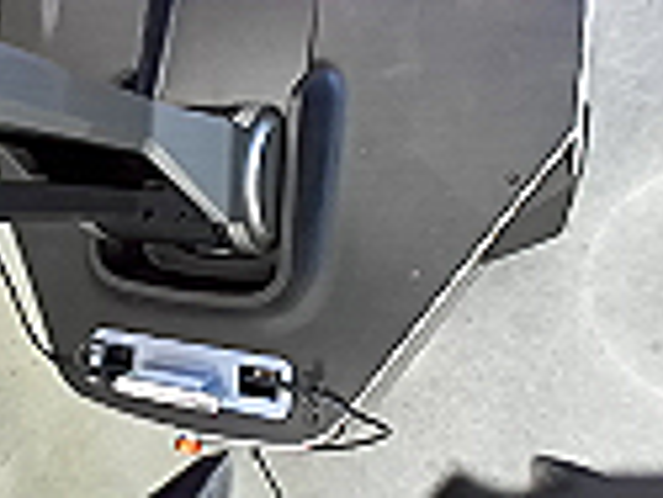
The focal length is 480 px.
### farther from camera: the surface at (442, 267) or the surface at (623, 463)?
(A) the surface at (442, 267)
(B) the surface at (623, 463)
B

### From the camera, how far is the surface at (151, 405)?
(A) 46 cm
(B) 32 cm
A

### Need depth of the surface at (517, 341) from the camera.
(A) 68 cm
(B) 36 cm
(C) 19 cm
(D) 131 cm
A

